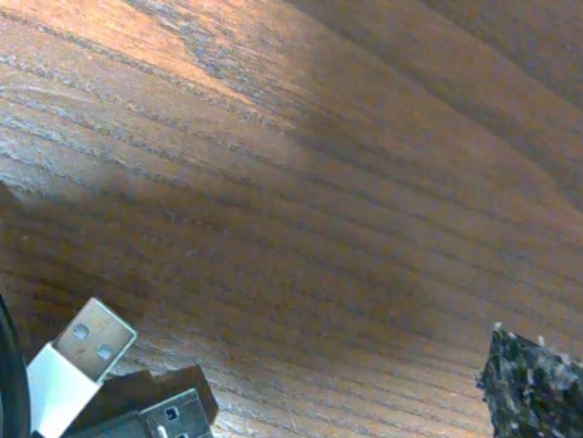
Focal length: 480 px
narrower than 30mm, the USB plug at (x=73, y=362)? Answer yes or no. yes
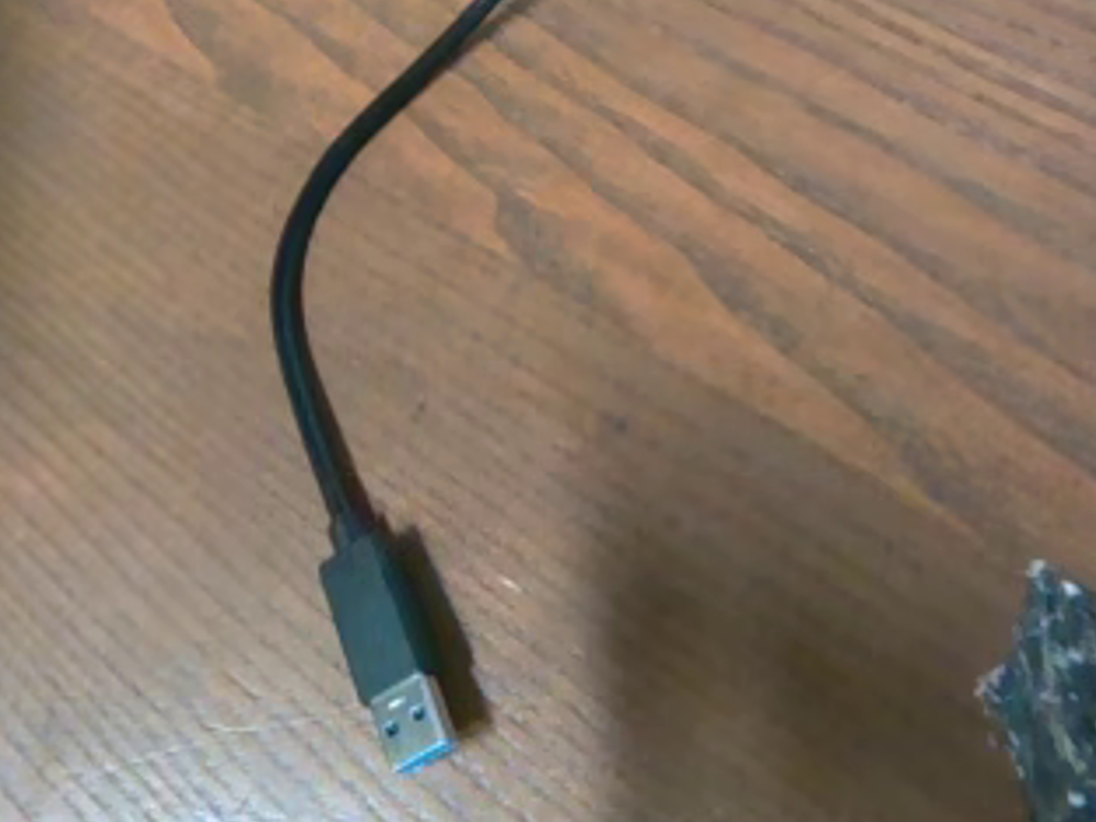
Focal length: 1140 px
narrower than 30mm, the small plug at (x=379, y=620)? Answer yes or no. yes
